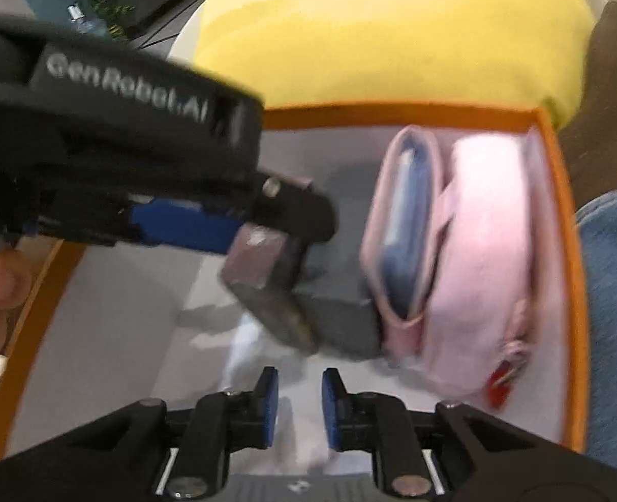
Give the range difference of pixel (35, 411) relative to pixel (355, 427). In centimetres, please. Answer in JSON.
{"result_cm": 4.7}
Can you tell if pixel (428, 113) is more than 6 centimetres away from the camera? Answer in JSON.
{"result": true}
Is pixel (367, 25) at a shallower depth than pixel (133, 237)? Answer in JSON.
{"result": false}
